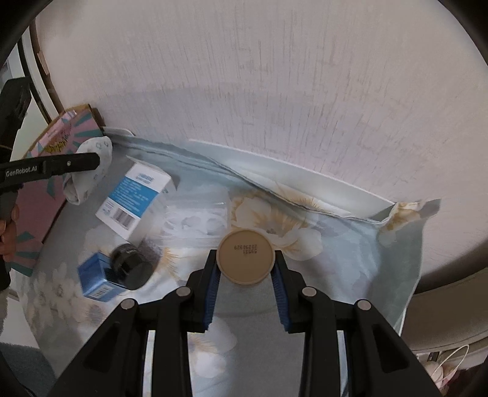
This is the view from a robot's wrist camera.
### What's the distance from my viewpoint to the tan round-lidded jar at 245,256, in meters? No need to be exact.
0.10 m

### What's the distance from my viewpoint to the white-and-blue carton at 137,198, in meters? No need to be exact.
0.20 m

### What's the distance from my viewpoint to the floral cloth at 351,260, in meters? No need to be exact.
0.18 m

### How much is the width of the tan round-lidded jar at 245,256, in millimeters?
32 mm

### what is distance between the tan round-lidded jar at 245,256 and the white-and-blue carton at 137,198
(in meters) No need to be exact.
0.16 m

